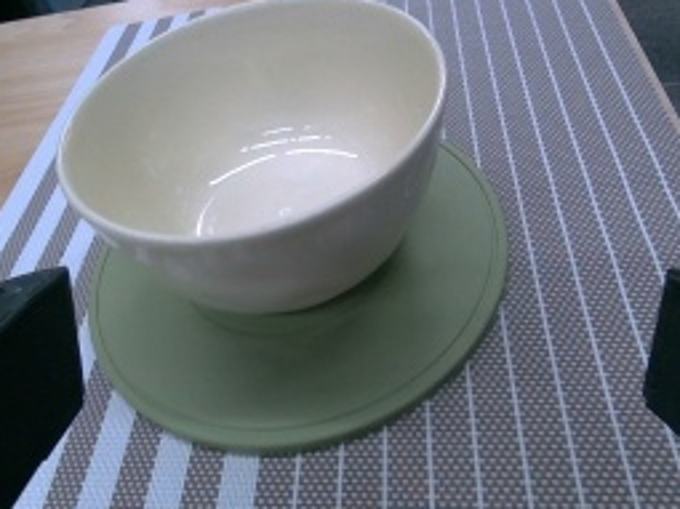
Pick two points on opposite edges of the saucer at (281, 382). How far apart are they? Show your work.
Physical size ≈ 14.1 cm
Opposite edges: (112, 380), (504, 258)
Size in pixels = √((504 − 112)² + (380 − 258)²) = 411 px
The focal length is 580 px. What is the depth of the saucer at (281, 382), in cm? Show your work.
Depth = focal length × physical size / size in pixels = 580 × 14.1 / 411 = 19.9 cm
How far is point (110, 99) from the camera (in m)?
0.201
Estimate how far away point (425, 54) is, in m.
0.179
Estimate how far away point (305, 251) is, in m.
0.147
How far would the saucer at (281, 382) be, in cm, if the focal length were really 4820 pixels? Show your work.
Depth = focal length × physical size / size in pixels = 4820 × 14.1 / 411 = 165.4 cm
